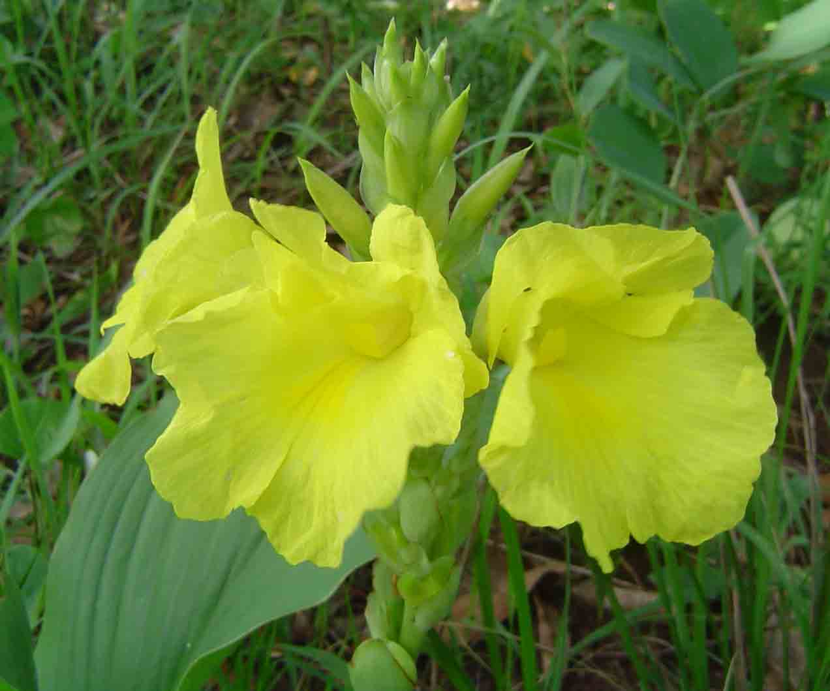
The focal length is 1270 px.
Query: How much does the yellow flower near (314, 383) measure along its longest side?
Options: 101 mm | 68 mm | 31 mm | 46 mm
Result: 68 mm
